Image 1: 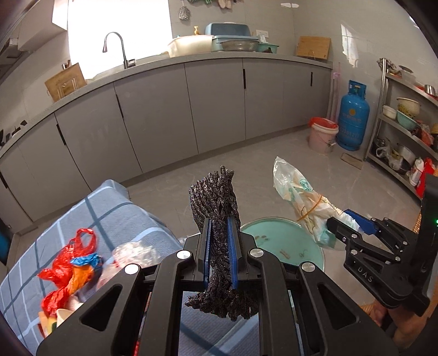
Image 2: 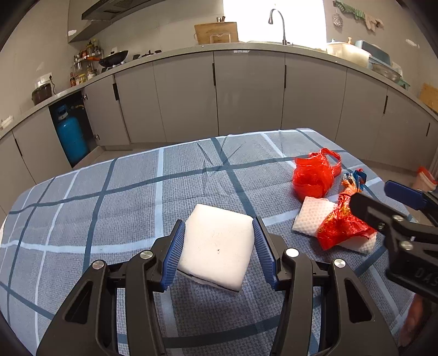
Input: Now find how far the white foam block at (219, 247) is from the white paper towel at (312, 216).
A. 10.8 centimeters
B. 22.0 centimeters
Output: A. 10.8 centimeters
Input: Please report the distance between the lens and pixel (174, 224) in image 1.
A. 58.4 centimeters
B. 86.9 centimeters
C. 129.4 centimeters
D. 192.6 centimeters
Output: B. 86.9 centimeters
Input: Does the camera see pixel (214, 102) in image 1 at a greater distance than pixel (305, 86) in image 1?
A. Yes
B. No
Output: B. No
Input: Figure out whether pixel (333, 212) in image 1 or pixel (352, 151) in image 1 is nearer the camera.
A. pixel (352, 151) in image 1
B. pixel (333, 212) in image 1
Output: B. pixel (333, 212) in image 1
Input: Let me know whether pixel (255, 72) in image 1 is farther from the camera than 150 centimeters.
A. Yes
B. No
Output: B. No
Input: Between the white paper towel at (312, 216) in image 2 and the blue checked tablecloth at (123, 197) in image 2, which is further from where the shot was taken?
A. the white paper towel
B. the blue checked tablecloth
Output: B. the blue checked tablecloth
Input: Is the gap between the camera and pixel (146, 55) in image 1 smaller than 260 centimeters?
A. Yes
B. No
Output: A. Yes
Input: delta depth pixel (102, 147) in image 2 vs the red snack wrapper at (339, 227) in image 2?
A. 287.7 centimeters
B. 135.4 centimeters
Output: B. 135.4 centimeters
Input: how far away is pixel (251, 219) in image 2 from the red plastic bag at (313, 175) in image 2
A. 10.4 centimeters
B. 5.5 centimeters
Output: A. 10.4 centimeters
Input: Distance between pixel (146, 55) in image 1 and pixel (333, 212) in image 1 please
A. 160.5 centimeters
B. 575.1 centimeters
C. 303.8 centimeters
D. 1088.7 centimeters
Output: A. 160.5 centimeters
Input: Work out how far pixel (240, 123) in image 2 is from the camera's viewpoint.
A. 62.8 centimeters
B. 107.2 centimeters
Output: B. 107.2 centimeters
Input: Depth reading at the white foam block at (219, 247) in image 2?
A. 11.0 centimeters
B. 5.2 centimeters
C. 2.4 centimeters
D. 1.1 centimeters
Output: A. 11.0 centimeters
